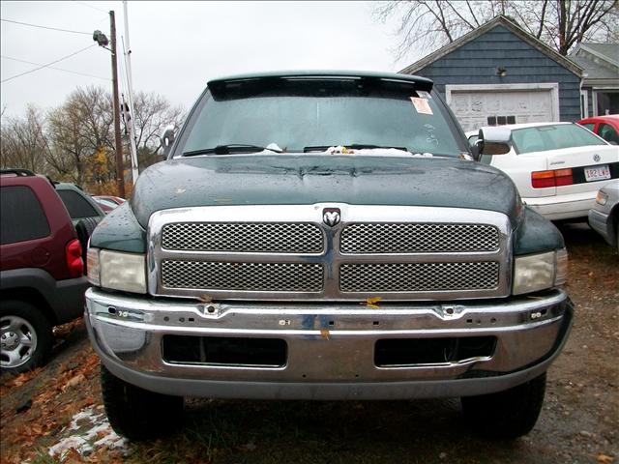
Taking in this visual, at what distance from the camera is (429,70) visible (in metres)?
15.1

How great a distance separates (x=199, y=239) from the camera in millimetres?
2143

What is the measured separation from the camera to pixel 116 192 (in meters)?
30.0

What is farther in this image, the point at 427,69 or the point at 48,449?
the point at 427,69

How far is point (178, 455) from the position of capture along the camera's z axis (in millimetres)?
2752

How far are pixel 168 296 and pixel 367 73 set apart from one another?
210 centimetres

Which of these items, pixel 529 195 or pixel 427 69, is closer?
pixel 529 195

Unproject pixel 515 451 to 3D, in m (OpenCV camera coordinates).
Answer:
(1.04, 1.11, 2.75)

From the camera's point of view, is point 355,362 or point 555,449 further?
point 555,449

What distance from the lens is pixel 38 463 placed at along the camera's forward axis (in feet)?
9.48

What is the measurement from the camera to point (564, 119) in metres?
15.6

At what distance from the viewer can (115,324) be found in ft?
7.19

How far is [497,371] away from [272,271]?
99 centimetres

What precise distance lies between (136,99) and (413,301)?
52.7 metres

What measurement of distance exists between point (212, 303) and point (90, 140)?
46.8m

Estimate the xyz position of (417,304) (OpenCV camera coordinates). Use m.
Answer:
(0.43, 0.29, 2.18)

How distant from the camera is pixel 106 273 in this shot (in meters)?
2.28

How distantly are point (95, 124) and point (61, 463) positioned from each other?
1829 inches

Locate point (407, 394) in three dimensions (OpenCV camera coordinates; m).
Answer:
(0.39, 0.64, 2.16)

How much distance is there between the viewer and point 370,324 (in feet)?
6.84

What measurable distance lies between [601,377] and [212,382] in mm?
2744

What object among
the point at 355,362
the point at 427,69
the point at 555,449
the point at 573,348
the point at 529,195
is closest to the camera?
the point at 355,362

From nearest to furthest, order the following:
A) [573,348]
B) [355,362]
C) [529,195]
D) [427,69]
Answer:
[355,362] → [573,348] → [529,195] → [427,69]
